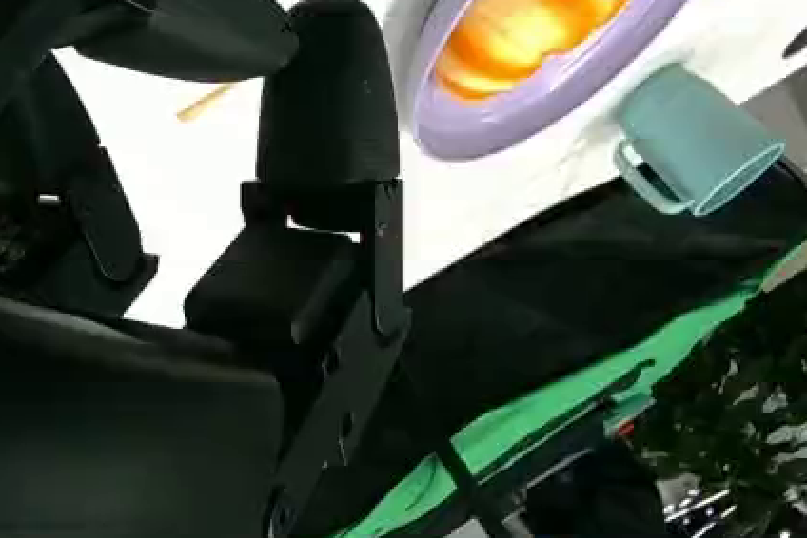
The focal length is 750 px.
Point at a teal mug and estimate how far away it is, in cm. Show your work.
Position in the image: (703, 143)
Edges: (643, 196), (726, 100)
Size in the image = √((726 − 643)² + (196 − 100)²) = 127 px
Actual size ≈ 9.0 cm
Depth = focal length × actual size ÷ size in the image = 750 × 9.0 ÷ 127 = 53.1 cm
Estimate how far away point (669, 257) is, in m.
1.065
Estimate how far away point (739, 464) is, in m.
3.688
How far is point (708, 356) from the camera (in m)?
3.843
